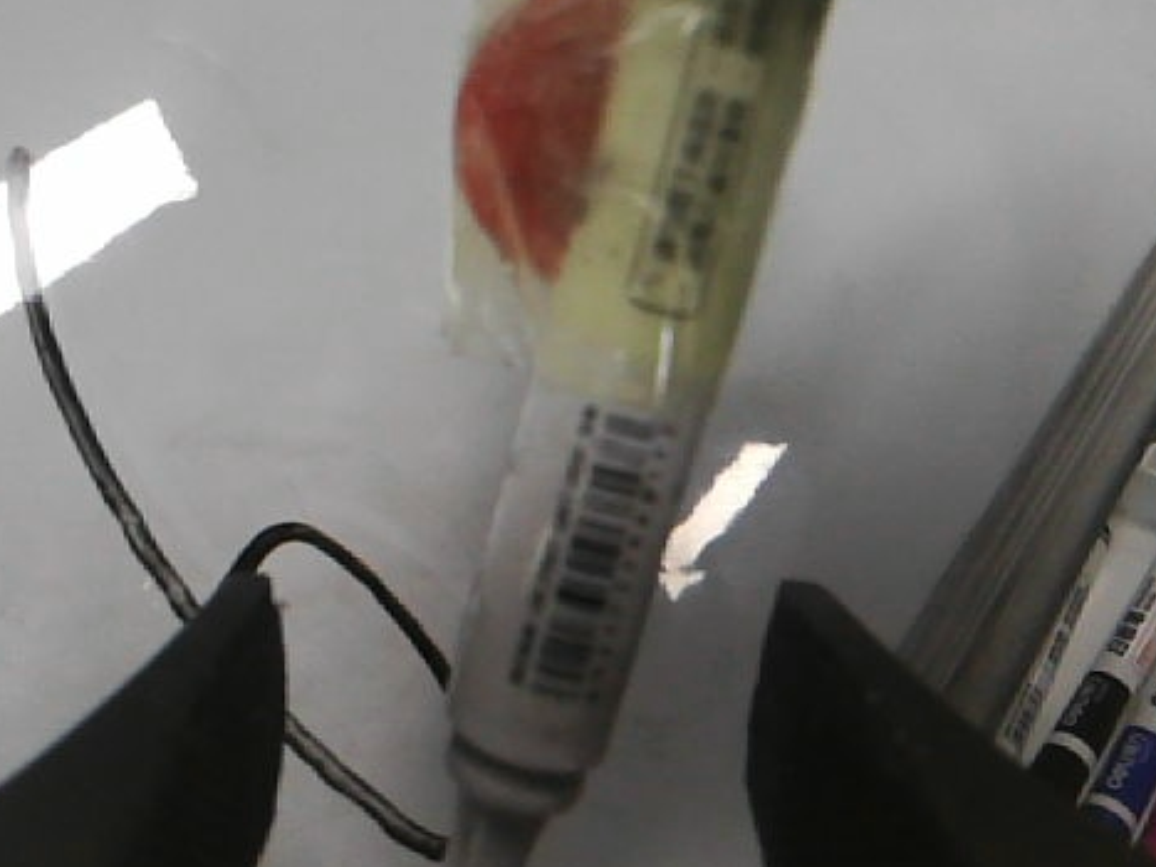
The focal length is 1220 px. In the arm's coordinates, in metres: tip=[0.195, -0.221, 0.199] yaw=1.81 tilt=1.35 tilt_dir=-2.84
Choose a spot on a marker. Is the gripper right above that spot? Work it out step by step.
Marker: pixel (1068, 761)
Spot straight below the gripper: (516, 664)
Error right in the image ≈ 0.118 m
Error up in the image ≈ 0.160 m (measured parallel to the ground, though from here the point appears below the landing spot)
Image right, in the arm's axes = (cos(yaw), sin(yaw)) = (cos(1.81), sin(1.81)) = (-0.237, 0.972)
Image up, in the arm's axes = (-sin(yaw), cos(yaw)) = (-0.972, -0.237)
Move = error right × image right + error up × image up = 0.118 × (-0.237, 0.972) + 0.160 × (-0.972, -0.237) = (-0.183, 0.077) m
Goal = tip + move = (0.195, -0.221) + (-0.183, 0.077) = (0.012, -0.144) m
Distance to move = √((-0.183)² + 0.077²) = 0.199 m
Lined up (within 0.02 m)? 0.199 ≥ 0.02, so no
